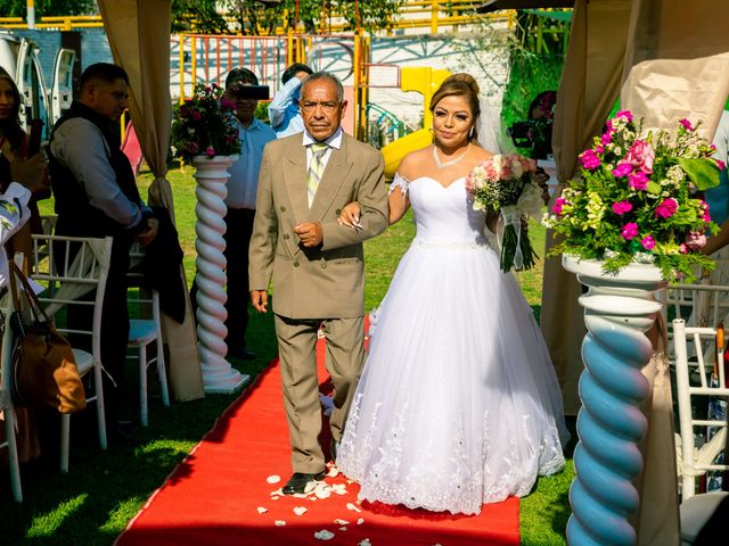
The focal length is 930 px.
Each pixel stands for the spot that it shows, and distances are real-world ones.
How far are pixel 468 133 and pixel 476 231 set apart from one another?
0.53 m

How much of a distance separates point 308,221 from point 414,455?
1.30 meters

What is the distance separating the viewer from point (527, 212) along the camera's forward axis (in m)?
4.73

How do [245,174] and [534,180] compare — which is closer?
[534,180]

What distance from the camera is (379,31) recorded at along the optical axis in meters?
24.8

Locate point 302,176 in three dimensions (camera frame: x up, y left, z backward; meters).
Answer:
(0.50, 0.32, -4.83)

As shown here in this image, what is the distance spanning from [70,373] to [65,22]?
24398 millimetres

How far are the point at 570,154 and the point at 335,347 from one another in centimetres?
195

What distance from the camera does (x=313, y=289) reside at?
474cm

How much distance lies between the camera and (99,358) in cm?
522

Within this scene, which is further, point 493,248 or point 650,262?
point 493,248

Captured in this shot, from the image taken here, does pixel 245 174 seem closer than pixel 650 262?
No

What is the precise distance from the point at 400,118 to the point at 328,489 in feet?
63.4

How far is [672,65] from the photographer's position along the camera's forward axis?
325 centimetres

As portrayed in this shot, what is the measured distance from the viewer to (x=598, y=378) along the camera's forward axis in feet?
9.70

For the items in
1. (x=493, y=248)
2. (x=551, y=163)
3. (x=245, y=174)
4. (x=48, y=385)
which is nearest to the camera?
(x=48, y=385)

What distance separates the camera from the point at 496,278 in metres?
5.06

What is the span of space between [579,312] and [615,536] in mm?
3078

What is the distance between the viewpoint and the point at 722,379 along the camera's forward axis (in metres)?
3.55

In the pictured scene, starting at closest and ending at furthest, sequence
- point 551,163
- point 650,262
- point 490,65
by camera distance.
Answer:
point 650,262 → point 551,163 → point 490,65

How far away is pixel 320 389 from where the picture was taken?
6668 mm

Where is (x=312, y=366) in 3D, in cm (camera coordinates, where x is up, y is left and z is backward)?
(-49, 27, -484)

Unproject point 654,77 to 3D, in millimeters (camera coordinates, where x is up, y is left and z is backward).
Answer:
(686, -1018, -3262)
